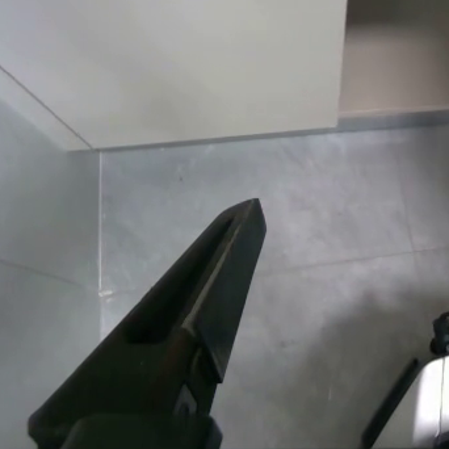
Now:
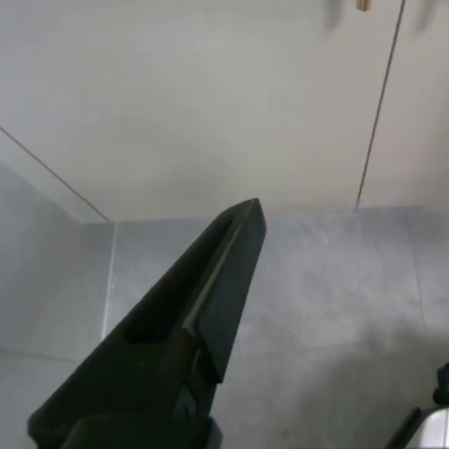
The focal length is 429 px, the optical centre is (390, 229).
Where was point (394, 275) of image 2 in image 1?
[380, 194]
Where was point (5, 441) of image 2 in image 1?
[16, 346]
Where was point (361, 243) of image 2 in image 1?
[346, 165]
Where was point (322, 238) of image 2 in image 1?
[306, 161]
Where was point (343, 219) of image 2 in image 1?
[326, 143]
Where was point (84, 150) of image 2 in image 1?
[52, 57]
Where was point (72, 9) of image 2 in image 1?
out of view
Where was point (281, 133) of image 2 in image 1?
[248, 33]
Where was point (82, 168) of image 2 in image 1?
[53, 80]
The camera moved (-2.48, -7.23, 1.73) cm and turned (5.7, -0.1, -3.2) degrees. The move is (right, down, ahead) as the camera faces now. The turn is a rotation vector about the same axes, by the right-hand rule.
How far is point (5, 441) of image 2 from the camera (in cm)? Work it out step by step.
Match in image 1: (16, 346)
Lens distortion: too large to triangulate
Depth by eye: about 47.1 cm
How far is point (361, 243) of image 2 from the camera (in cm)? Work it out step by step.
Match in image 1: (346, 165)
Lens distortion: small
Corrected for the turn = (346, 165) rotated by (-5.7, 0.1, 3.2) degrees = (350, 206)
Parallax in y = 206 - 243 = -37 px
Pixels from centre = 206 - 229 = -23 px
Depth = (focal length * move down - pixels from centre * move ahead) / parallax = (429 * (-7.23) - (-23) * 1.73) / (-37) = (-3101.67 - (-39.79)) / (-37) = -3061.88 / (-37) = 82.8 cm
